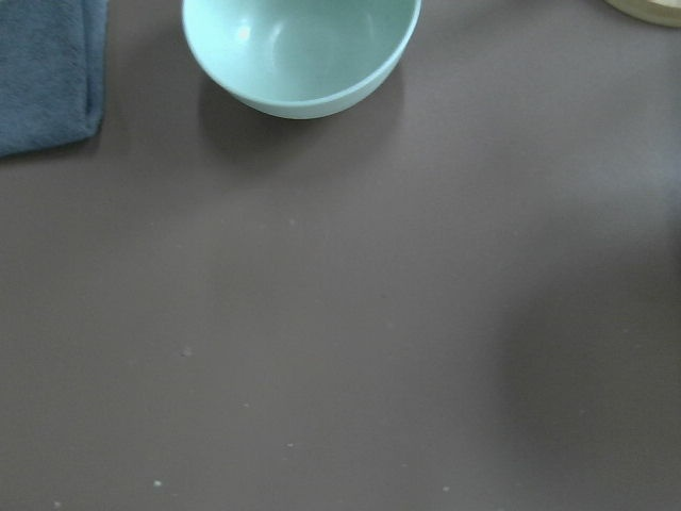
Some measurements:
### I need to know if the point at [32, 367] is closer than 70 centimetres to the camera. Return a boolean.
true

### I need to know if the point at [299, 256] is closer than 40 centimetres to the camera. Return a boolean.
true

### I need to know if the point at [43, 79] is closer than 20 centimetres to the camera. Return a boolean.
false

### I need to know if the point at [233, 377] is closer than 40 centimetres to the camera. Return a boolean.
true

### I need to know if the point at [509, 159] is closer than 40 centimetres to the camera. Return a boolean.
true

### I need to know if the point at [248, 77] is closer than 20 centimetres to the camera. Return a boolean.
false

